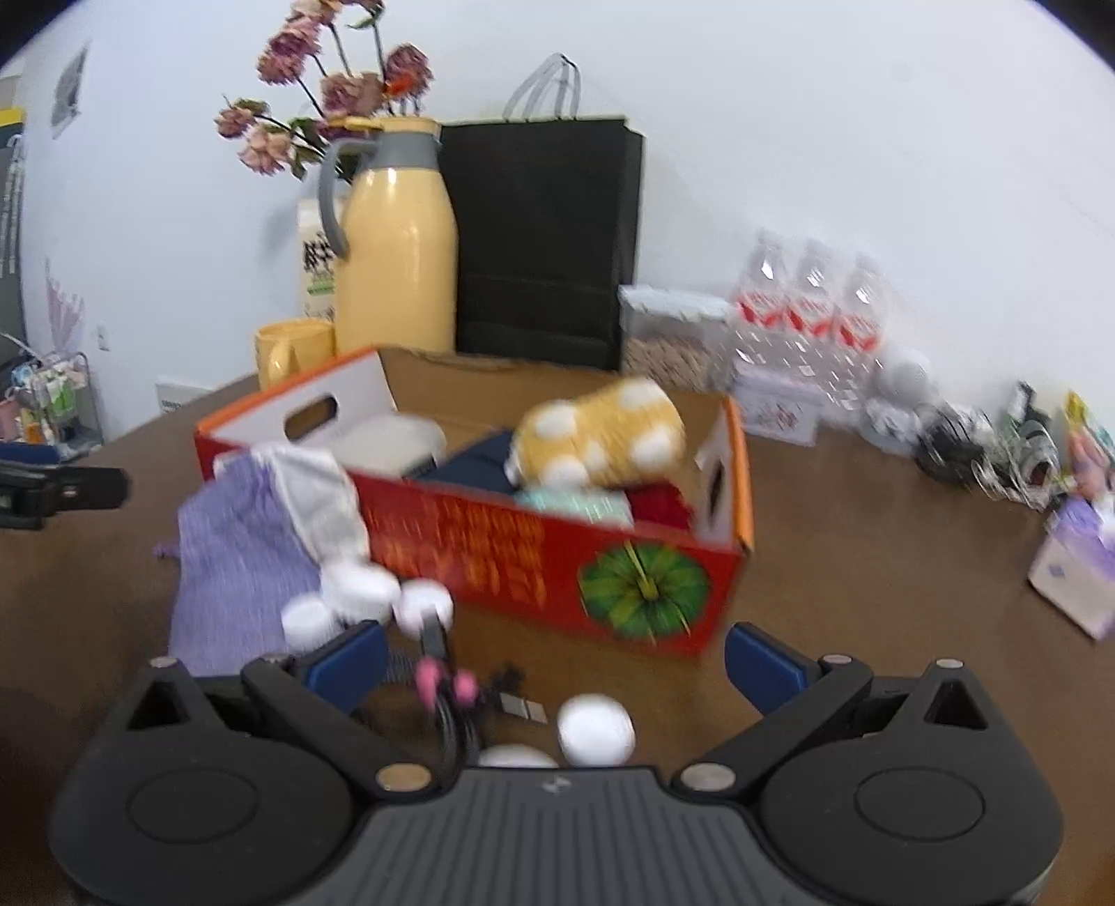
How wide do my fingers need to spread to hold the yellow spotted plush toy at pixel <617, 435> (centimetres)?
approximately 5.3 centimetres

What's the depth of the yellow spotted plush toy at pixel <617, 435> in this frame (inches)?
approximately 11.3 inches

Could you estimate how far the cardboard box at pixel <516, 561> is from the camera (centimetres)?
approximately 23.9 centimetres

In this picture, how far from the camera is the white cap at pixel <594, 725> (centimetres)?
approximately 19.5 centimetres

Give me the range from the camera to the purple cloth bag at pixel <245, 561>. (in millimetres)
approximately 258 millimetres

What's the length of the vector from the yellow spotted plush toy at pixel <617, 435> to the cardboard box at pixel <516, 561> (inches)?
approximately 3.7 inches

